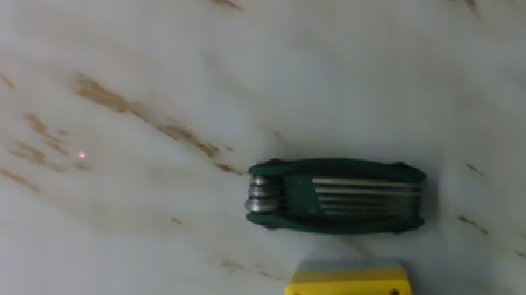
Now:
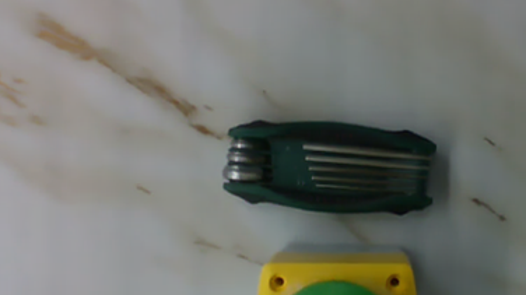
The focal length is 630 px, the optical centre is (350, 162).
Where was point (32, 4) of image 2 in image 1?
[71, 65]
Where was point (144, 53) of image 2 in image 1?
[171, 104]
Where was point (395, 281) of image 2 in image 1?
[396, 294]
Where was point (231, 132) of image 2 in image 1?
[251, 170]
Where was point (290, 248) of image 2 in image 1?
[305, 265]
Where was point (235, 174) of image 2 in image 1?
[256, 206]
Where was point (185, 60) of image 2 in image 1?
[207, 108]
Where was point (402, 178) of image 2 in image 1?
[398, 203]
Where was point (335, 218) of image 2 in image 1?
[342, 239]
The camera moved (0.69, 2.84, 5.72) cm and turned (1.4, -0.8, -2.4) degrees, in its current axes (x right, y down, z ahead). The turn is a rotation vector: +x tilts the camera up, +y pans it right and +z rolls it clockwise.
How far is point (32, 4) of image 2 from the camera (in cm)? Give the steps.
Same point in image 1: (71, 65)
Lens distortion: small
With the camera's turn undone = (71, 65) rotated by (-1.4, 0.8, 2.4) degrees = (86, 70)
Shift in y = 70 − 4 = 66 px
Pixels from centre = 70 − 162 = -92 px
Depth = (focal length × move down − pixels from centre × move ahead) / shift = (630 × 2.84 − (-92) × 5.72) / 66 = (1789.2 − (-526.24)) / 66 = 2315.44 / 66 = 35.1 cm
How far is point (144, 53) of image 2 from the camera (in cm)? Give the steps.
Same point in image 1: (171, 104)
Lens distortion: small
With the camera's turn undone = (171, 104) rotated by (-1.4, 0.8, 2.4) degrees = (183, 112)
Shift in y = 112 − 53 = 59 px
Pixels from centre = 112 − 162 = -50 px
Depth = (focal length × move down − pixels from centre × move ahead) / shift = (630 × 2.84 − (-50) × 5.72) / 59 = (1789.2 − (-286)) / 59 = 2075.2 / 59 = 35.2 cm
